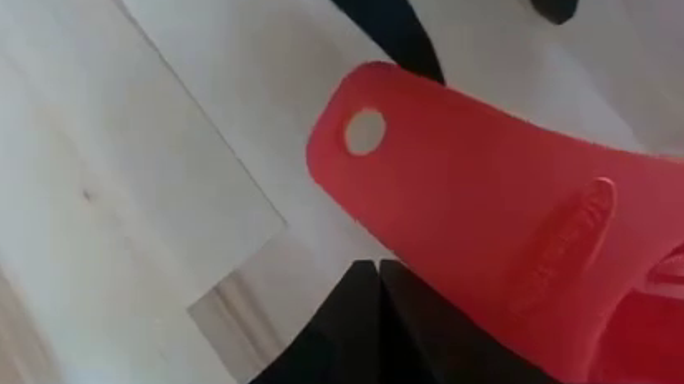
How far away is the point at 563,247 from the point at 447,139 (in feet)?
0.089

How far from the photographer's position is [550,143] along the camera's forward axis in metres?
0.092

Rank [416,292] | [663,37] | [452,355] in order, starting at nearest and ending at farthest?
[452,355], [416,292], [663,37]

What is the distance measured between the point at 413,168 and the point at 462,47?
0.061 m

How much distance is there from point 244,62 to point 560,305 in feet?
0.377

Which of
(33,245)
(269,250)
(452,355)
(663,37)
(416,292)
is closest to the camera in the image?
(452,355)

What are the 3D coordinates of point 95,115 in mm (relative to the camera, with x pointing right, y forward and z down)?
(-82, 175, -26)

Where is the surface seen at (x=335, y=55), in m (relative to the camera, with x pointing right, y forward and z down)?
(-0.002, 0.155, -0.039)

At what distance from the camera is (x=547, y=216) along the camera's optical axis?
0.090 meters

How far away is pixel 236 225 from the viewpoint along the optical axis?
0.163 meters

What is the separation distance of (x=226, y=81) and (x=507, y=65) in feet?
0.268

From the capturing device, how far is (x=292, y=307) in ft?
0.523

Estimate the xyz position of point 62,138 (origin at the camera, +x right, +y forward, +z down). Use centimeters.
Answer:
(-9.5, 17.8, -1.8)

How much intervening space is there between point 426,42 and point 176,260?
105mm

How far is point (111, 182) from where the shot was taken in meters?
0.174

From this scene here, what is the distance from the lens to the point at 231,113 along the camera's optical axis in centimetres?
16.3

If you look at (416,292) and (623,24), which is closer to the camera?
(416,292)

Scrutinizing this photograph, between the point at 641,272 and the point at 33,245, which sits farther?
the point at 33,245

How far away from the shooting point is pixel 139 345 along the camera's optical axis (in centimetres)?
17.2

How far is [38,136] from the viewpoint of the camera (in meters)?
0.180

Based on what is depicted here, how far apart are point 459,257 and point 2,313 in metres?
0.171

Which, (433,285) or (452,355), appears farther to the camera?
(433,285)

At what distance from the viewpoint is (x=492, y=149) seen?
3.76 inches
